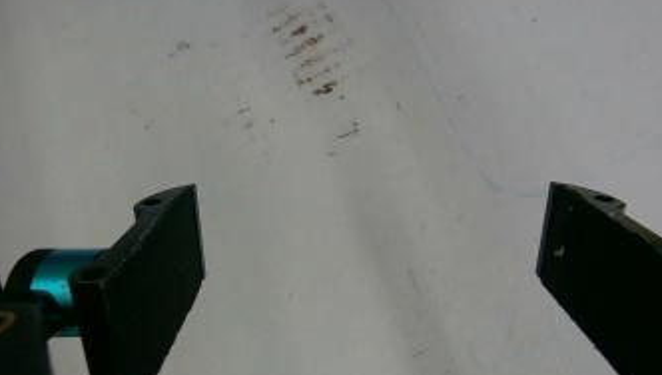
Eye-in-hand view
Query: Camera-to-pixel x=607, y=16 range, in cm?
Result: 27.5
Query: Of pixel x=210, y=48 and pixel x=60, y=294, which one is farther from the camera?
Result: pixel x=210, y=48
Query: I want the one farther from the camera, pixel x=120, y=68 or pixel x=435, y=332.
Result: pixel x=120, y=68
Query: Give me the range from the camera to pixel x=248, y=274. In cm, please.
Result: 26.0
